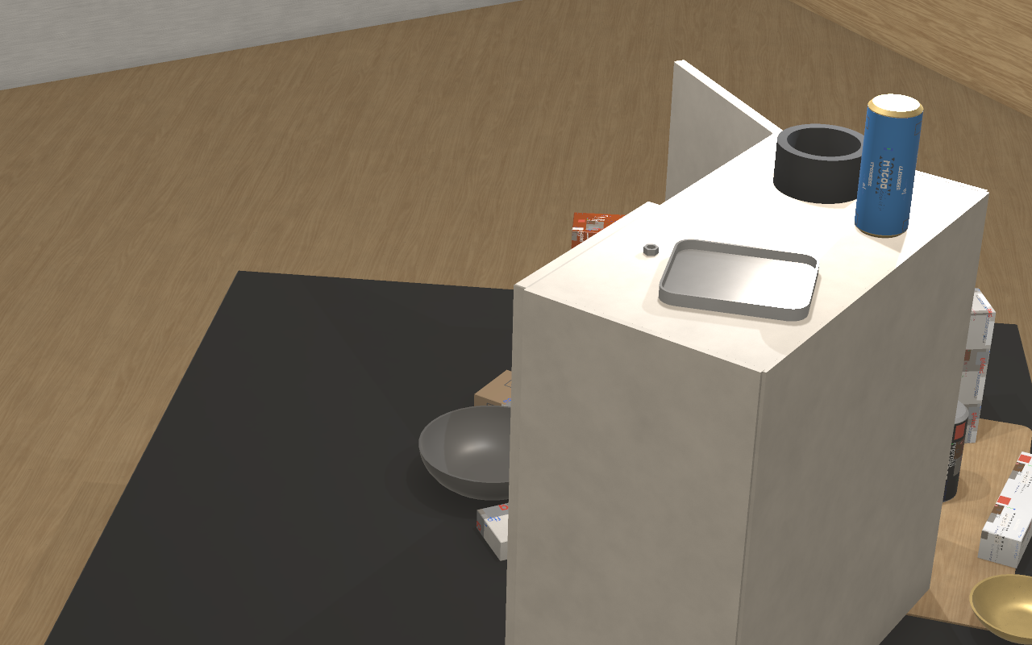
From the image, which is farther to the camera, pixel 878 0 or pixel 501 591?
pixel 878 0

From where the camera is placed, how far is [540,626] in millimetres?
1961

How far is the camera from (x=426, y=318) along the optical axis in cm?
281.6

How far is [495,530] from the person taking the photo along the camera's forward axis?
2.30 m

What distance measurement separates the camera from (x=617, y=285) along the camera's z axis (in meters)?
1.81

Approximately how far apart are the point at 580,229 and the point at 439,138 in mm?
2666

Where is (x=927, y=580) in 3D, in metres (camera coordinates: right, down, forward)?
(0.475, 0.297, 2.240)

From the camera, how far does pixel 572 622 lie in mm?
1931

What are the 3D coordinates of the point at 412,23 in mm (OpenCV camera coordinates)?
(-314, -906, 5888)

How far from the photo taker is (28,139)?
16.579 feet

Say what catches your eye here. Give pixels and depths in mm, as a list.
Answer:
- bowl (470,451): 2482 mm
- can (888,165): 1873 mm

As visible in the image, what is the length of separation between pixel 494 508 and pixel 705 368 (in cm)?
68.5

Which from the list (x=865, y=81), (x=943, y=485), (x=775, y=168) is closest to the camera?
(x=775, y=168)

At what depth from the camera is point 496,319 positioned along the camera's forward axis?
2.82 m

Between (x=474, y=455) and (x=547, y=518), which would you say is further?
(x=474, y=455)

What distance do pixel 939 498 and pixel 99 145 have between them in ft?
10.84

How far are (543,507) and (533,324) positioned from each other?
198 mm

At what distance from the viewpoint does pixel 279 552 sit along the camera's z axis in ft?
7.53
